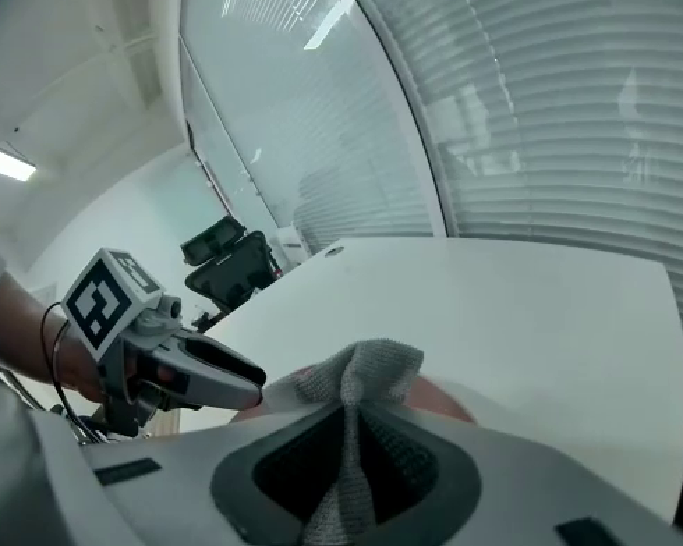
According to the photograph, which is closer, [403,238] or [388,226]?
[403,238]

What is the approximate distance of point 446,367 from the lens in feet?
0.58

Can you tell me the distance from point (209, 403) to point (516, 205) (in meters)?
0.49

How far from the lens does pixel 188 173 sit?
2.39 m

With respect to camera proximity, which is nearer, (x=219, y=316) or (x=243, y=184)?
(x=243, y=184)

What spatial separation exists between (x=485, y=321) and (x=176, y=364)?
11.86 inches

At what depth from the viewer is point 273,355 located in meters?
0.32

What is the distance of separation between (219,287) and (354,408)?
1278 millimetres

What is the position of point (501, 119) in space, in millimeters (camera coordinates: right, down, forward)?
(230, -237, 230)

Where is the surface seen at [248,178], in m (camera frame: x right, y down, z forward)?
(-0.557, -0.569, 1.181)

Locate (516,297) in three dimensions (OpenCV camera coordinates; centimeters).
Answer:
(20.7, 2.5, 20.2)

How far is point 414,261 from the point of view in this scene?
383 millimetres

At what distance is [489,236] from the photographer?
1.149 ft

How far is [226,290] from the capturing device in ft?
3.92

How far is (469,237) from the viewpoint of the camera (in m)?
0.39

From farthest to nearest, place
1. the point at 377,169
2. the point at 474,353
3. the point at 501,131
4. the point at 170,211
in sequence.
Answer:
the point at 170,211, the point at 377,169, the point at 501,131, the point at 474,353

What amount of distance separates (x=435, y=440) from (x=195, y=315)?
333.7 centimetres

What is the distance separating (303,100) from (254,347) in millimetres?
646

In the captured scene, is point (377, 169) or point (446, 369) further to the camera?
point (377, 169)

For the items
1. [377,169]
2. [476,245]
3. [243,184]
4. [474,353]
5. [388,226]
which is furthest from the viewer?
[243,184]

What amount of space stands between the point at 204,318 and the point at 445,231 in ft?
10.23

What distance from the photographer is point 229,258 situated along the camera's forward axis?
108.0 cm

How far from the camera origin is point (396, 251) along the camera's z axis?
1.492ft
